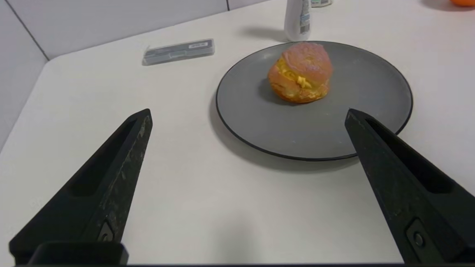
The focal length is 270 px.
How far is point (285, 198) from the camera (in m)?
0.250
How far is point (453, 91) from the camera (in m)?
0.308
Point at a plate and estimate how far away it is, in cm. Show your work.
Position in the image: (358, 92)
Opposite edges: (214, 101), (412, 101)
Span in the image = 412 − 214 = 198 px
Actual span ≈ 22.0 cm
Depth = focal length × actual span / span in the image = 270 × 22.0 / 198 = 30.0 cm
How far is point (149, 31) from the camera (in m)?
0.574
